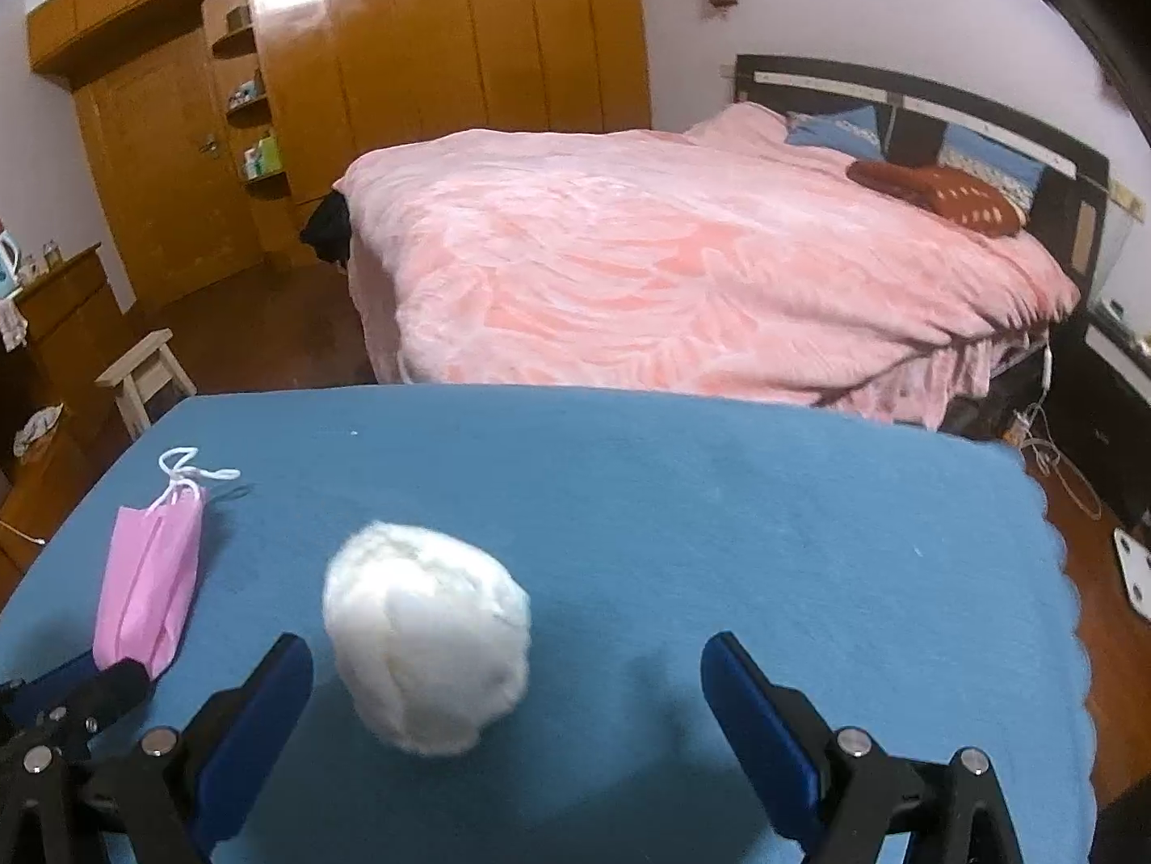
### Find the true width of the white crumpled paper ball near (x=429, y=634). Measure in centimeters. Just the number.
5.4

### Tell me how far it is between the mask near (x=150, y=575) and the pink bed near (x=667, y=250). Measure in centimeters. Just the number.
45.2

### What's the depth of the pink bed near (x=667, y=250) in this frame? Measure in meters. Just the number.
0.391

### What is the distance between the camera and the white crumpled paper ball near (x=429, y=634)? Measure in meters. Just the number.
0.114

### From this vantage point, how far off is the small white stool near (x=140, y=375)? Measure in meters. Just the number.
1.289

